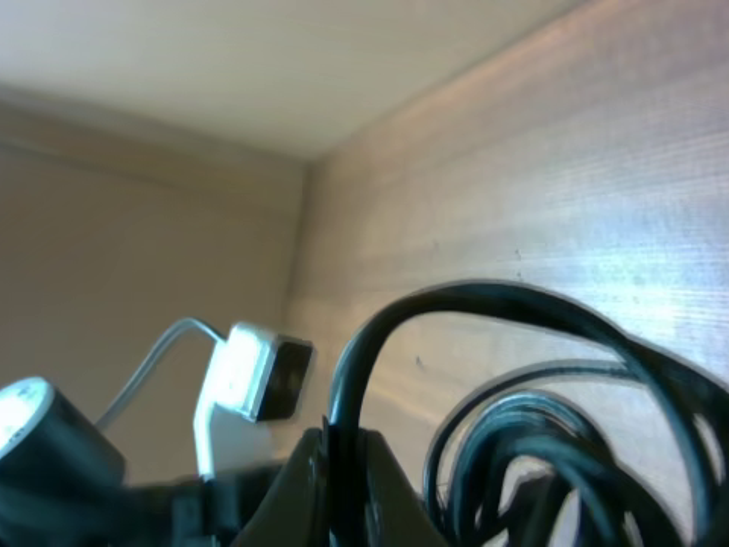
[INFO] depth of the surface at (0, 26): 595 millimetres
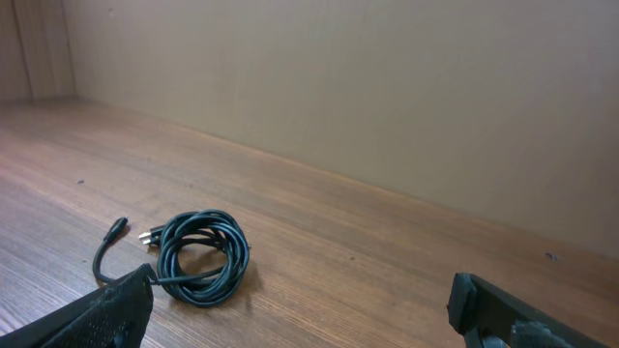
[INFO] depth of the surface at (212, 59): 707 millimetres
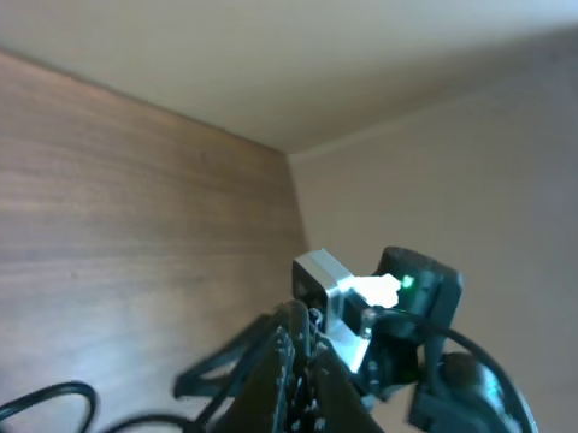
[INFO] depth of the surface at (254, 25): 493 millimetres
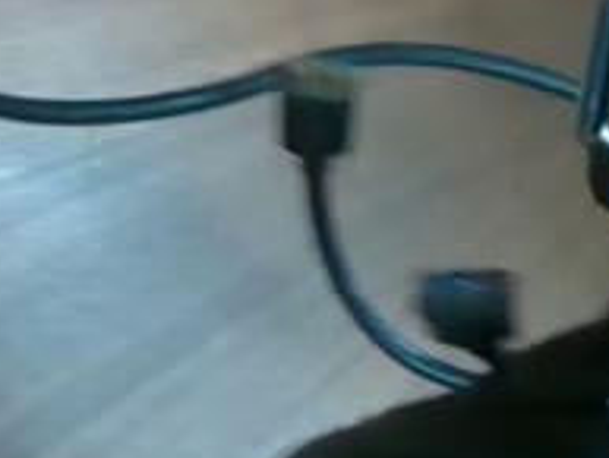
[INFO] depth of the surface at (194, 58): 379 millimetres
